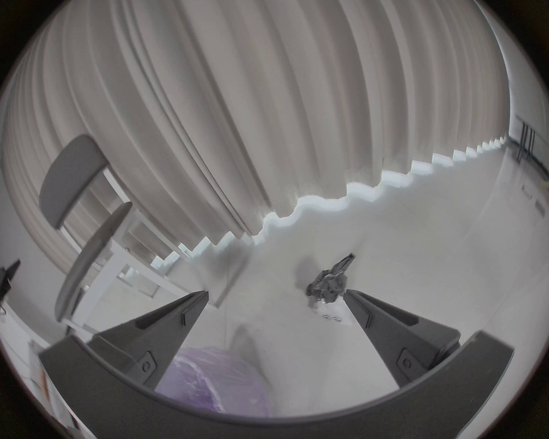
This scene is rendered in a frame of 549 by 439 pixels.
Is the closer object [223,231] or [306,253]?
[306,253]

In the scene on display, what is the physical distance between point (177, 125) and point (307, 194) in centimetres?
56.0

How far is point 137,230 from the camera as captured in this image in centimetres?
64.5

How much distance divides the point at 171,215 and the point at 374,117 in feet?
2.985

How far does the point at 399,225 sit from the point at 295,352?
0.536 meters

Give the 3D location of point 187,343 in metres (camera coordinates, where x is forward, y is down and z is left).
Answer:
(0.418, 0.473, 0.336)

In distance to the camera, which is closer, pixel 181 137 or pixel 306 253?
pixel 181 137

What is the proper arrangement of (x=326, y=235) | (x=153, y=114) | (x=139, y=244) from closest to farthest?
(x=153, y=114), (x=326, y=235), (x=139, y=244)

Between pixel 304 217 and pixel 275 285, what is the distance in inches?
12.53

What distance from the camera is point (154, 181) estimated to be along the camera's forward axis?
523 millimetres

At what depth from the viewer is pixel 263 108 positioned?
381 millimetres

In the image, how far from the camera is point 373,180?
1.714 ft

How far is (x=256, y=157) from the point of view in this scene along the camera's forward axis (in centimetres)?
46.7

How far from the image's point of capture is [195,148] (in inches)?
15.18

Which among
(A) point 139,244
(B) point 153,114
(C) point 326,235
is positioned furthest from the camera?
(A) point 139,244

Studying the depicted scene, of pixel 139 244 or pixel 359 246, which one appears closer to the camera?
pixel 359 246

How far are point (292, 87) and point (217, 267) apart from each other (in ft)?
2.455

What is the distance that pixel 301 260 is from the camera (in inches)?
20.21

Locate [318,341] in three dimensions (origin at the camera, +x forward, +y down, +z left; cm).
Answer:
(31.6, 31.7, -11.9)

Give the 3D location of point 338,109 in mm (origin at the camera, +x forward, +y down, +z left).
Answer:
(367, -346, -198)

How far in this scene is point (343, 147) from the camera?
1.561 feet

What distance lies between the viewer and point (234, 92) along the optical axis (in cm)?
32.4
